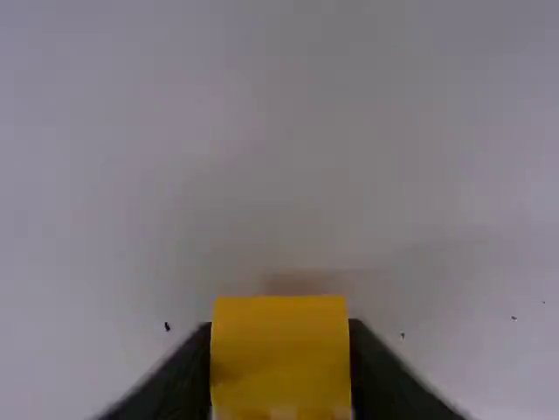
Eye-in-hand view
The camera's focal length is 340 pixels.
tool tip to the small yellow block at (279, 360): 0.020 m
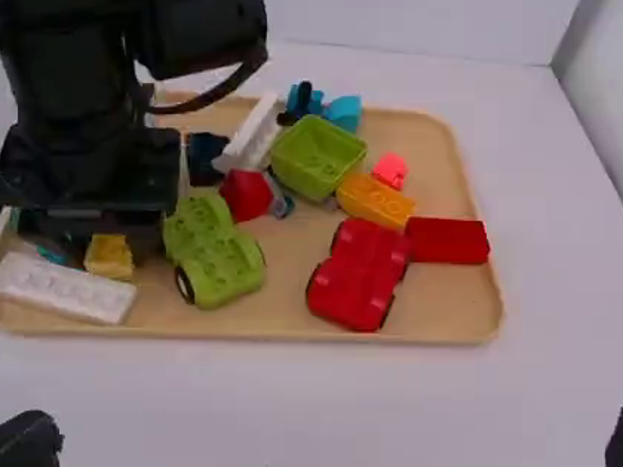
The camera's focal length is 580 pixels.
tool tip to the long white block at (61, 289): 0.356 m
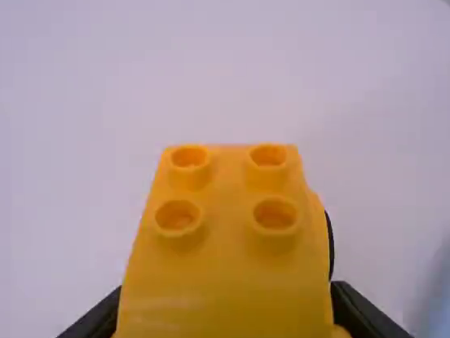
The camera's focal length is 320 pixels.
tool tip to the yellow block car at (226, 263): 0.038 m
